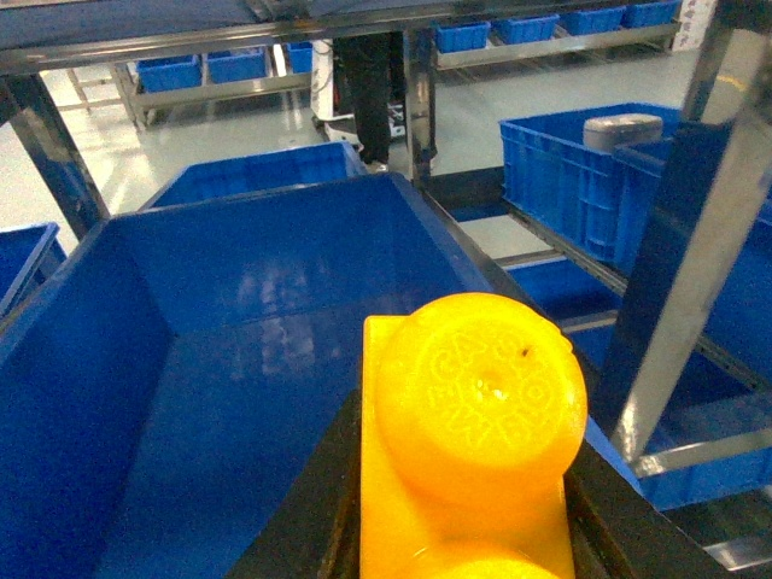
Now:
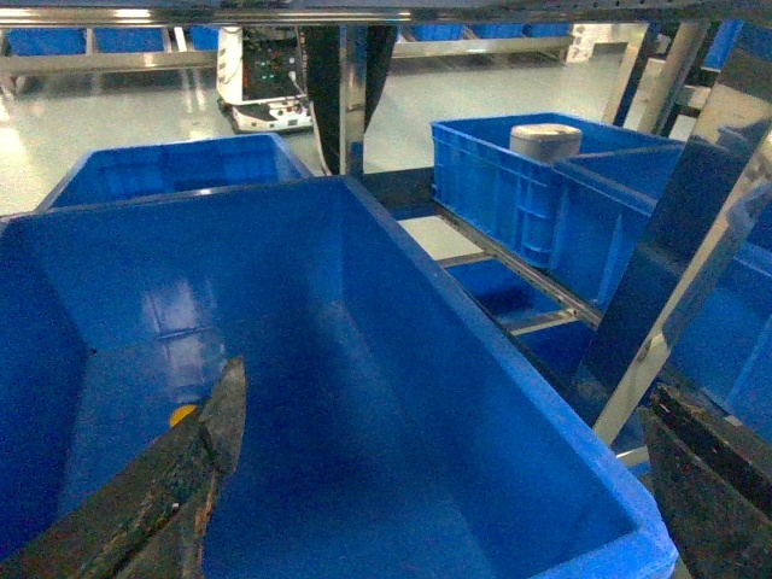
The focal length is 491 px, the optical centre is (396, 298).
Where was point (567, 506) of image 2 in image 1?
hidden
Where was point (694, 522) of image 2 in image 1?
on the gripper
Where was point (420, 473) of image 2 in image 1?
hidden
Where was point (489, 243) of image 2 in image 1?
[555, 239]
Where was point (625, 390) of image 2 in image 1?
[649, 372]
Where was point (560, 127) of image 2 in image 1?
[639, 116]
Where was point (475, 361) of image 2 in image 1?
hidden
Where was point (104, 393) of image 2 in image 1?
[181, 371]
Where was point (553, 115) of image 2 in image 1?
[634, 105]
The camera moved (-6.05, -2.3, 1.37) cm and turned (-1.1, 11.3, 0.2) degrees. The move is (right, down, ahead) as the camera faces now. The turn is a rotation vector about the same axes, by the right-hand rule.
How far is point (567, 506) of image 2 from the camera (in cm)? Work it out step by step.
In image 1: hidden, so can't triangulate
Depth by eye ≈ 25.3 cm
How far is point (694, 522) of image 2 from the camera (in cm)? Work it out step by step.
In image 1: it moves with the camera, so can't triangulate
Depth by eye ≈ 8.7 cm
